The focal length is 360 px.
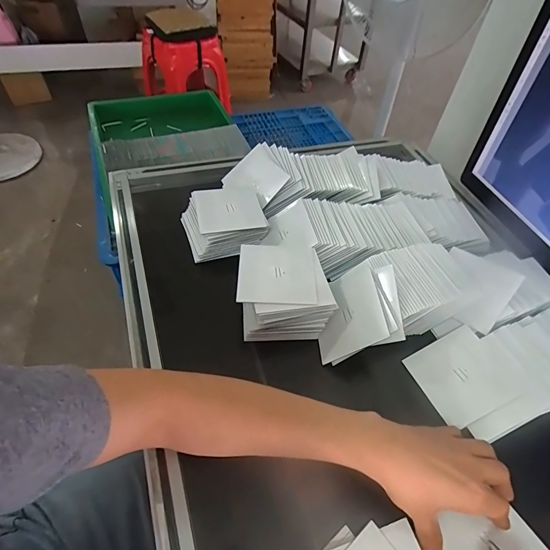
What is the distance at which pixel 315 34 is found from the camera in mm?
2386

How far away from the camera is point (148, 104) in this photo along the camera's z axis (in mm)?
1062

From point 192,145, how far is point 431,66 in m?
0.808

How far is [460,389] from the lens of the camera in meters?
0.398

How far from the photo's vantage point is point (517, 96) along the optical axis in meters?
0.492

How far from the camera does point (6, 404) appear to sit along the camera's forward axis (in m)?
0.199

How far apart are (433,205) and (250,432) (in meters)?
0.459

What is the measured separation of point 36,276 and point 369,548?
4.881 ft

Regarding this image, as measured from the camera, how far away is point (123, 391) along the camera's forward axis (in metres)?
0.285

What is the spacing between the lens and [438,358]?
418 millimetres

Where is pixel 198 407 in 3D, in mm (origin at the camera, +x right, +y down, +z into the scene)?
(-61, 107, 287)

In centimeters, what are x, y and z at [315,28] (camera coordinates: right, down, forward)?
(26.8, -162.4, 234.5)

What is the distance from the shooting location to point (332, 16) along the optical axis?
2.341 m

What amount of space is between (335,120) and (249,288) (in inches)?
42.90

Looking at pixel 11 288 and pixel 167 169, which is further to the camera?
pixel 11 288

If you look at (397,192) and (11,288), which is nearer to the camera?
(397,192)

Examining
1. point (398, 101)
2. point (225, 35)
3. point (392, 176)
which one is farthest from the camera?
point (225, 35)

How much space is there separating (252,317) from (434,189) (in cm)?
39.9

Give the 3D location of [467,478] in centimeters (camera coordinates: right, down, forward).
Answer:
(15.6, 16.5, 28.8)

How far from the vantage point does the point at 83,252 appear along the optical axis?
1379mm

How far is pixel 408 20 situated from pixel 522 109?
720 millimetres

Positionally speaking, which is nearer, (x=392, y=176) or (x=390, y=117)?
(x=392, y=176)

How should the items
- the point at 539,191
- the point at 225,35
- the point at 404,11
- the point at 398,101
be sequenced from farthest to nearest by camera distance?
the point at 225,35, the point at 398,101, the point at 404,11, the point at 539,191
